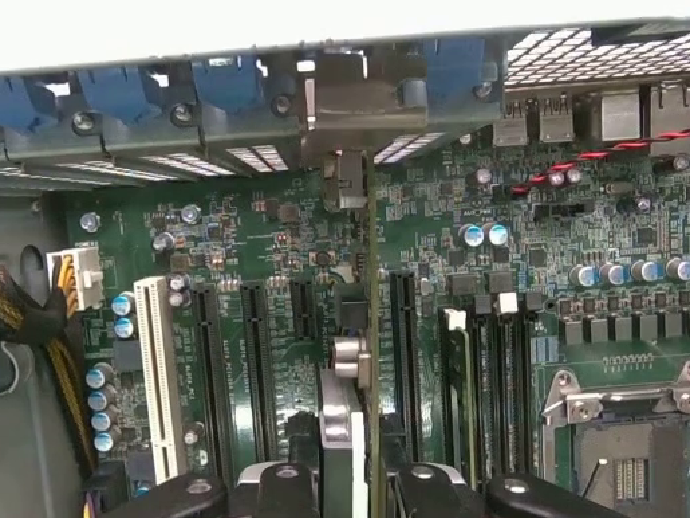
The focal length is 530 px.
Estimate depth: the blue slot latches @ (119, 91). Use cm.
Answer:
9.3 cm
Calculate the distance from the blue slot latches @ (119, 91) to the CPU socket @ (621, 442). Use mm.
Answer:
239 mm
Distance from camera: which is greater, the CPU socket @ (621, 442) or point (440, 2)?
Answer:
The CPU socket @ (621, 442)
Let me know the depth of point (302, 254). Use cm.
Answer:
21.9 cm
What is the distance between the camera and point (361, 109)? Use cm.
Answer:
10.8 cm
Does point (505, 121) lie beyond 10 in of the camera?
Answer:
No
